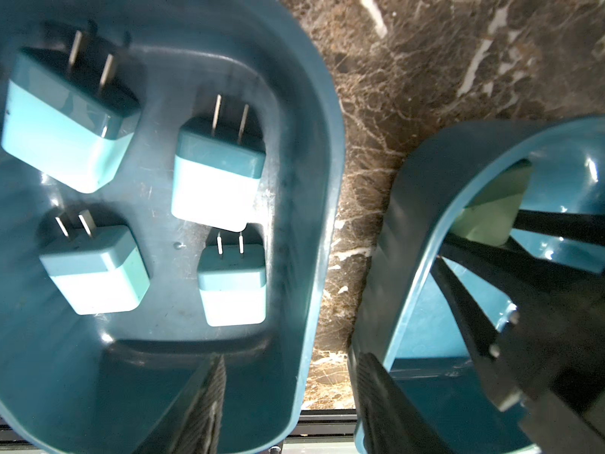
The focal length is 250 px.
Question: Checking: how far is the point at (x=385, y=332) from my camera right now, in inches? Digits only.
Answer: 5.5

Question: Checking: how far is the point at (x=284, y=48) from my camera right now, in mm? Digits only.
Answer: 69

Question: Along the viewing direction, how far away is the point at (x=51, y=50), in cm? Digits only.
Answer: 10.2

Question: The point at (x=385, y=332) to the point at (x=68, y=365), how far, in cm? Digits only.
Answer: 20.4

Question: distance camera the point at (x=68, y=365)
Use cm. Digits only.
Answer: 16.2

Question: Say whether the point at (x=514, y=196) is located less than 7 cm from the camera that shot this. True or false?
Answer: False.

